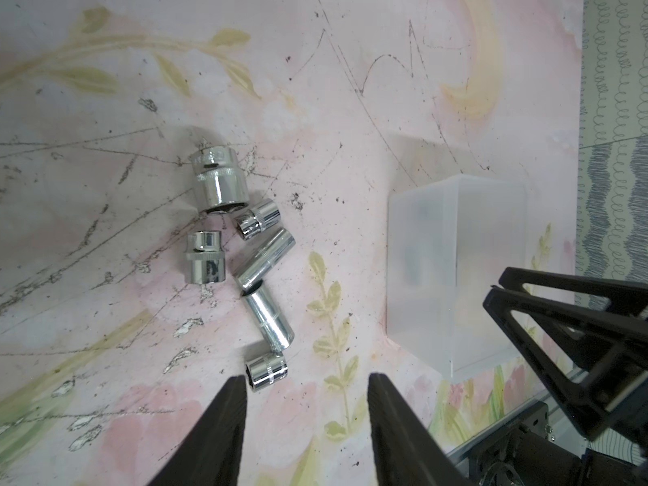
pixel 244,346 vs pixel 589,240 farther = pixel 589,240
further back: pixel 260,354 or pixel 197,109 = pixel 260,354
depth order pixel 516,163 vs pixel 119,298 - farther = pixel 516,163
range to pixel 96,209 = 0.142 m
distance from pixel 260,354 to pixel 244,346 = 0.015 m
